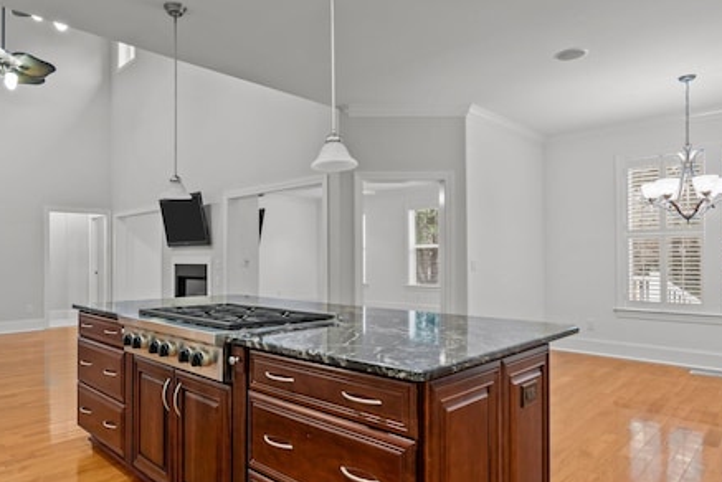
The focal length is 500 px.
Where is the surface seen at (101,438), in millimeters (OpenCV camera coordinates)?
(-1511, 1150, 2787)

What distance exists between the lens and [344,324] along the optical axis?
7.50 ft

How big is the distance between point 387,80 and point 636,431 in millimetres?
3262

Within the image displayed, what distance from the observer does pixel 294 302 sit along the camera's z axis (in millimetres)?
3381

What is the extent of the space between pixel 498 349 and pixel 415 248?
6.76 meters

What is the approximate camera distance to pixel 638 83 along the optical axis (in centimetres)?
465

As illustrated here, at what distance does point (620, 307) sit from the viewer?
605cm

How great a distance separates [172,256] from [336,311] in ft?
17.7

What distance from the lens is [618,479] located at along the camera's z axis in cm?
277

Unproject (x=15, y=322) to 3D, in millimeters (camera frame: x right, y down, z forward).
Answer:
(-5273, 1250, 7263)

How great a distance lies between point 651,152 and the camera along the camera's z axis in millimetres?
5884

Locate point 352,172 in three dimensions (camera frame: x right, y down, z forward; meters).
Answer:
(-0.10, -0.69, 5.13)

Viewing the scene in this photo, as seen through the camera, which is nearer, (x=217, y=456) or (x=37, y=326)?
(x=217, y=456)

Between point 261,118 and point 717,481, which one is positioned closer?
point 717,481

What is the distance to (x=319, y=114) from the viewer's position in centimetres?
544

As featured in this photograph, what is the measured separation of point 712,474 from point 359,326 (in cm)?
221

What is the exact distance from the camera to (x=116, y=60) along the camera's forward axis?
28.6 ft

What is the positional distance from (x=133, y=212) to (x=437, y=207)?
16.3 feet

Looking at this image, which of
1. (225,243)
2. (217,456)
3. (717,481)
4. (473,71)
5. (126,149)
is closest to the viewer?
(217,456)

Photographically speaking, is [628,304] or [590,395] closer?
[590,395]

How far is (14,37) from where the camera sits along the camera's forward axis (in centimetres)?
749

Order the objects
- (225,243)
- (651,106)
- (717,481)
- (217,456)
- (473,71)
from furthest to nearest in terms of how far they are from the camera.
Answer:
(225,243)
(651,106)
(473,71)
(717,481)
(217,456)

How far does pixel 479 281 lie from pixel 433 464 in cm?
398
